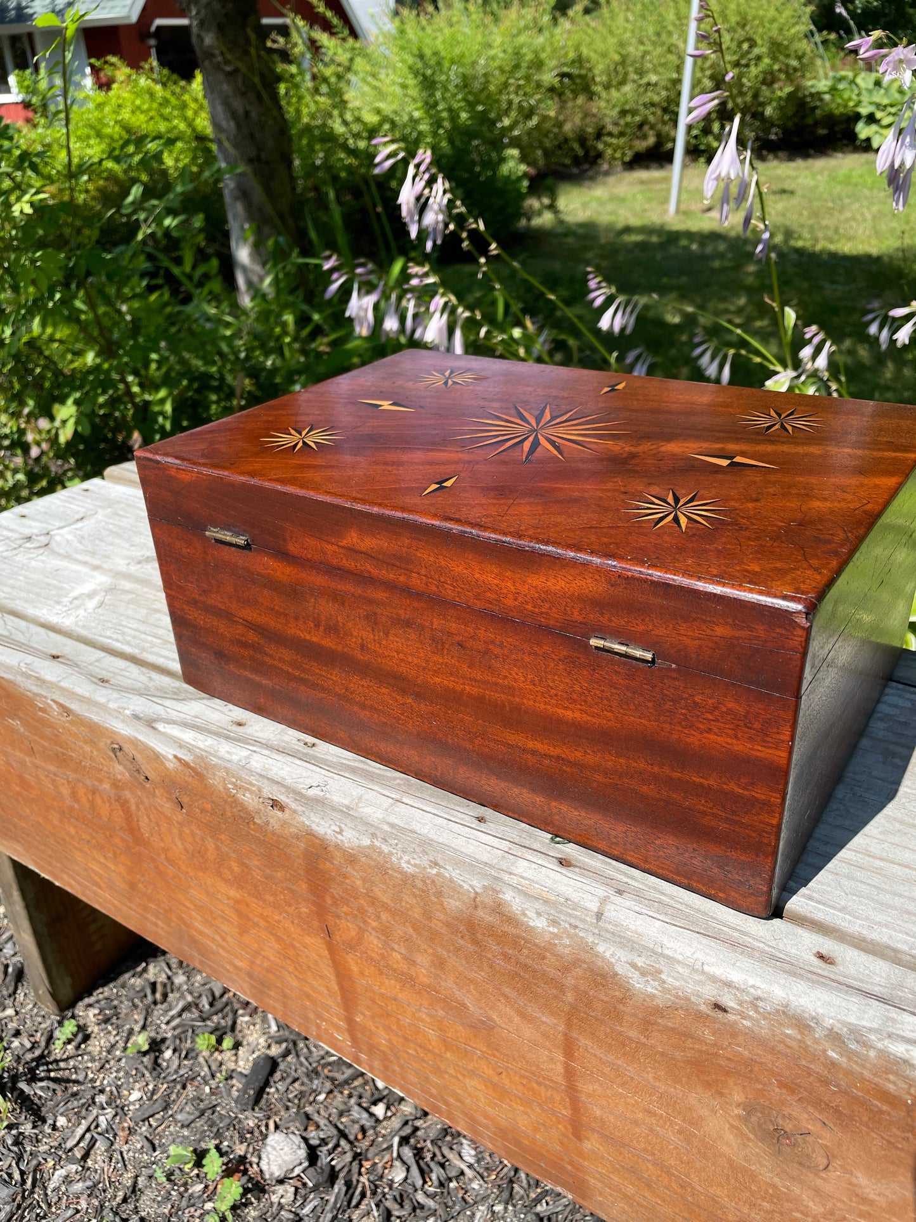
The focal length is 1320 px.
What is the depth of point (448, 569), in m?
0.529
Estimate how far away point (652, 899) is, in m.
0.526
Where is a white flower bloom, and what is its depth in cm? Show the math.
Location: (723, 163)
Endpoints: (707, 203), (740, 117)
Apparent size = √((740 - 707)² + (203 - 117)²) = 92 px
Actual size ≈ 5.0 cm
Depth = focal length × actual size / apparent size = 1320 × 5.0 / 92 = 71.7 cm
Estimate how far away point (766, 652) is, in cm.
46.4
